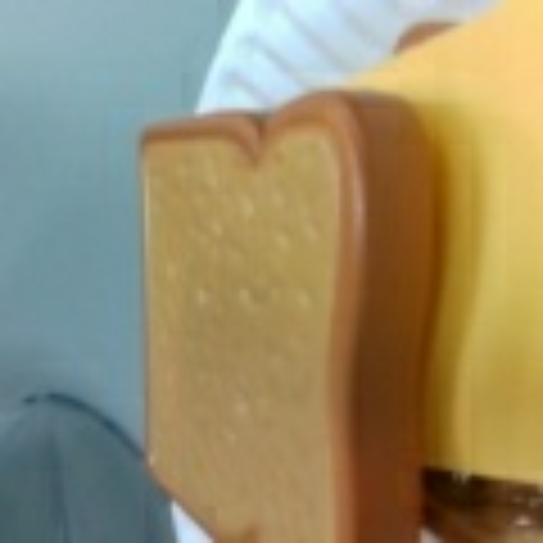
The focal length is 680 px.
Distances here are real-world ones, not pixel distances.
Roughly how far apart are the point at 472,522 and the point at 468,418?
21mm

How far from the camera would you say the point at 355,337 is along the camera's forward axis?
0.093 m

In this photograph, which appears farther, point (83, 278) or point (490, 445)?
point (83, 278)

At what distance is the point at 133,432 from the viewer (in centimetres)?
22.6

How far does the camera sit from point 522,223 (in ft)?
0.296

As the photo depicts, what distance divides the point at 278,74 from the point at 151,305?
5.7 centimetres

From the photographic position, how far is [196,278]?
13.2cm

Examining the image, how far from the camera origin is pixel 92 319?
24.4cm

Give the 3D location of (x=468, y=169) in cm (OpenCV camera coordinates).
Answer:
(2.4, -1.7, 9.5)

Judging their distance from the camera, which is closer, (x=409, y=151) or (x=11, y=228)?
(x=409, y=151)

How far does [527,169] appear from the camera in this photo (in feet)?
0.293

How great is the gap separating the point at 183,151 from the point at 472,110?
59 mm

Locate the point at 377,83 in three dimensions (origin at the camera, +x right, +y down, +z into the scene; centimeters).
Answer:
(1.3, -3.3, 10.8)

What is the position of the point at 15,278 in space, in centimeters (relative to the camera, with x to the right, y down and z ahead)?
(-11.5, -0.6, 28.6)

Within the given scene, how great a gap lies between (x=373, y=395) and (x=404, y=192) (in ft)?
0.093

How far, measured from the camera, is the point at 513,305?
92 millimetres

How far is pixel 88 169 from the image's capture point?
246mm

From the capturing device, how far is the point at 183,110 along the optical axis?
8.23 inches

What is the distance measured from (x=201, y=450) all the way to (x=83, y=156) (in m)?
0.150

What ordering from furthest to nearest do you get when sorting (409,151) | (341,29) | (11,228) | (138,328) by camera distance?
1. (11,228)
2. (138,328)
3. (341,29)
4. (409,151)

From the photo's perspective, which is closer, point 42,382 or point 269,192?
point 269,192

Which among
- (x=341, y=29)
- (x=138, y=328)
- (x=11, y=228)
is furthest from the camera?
(x=11, y=228)
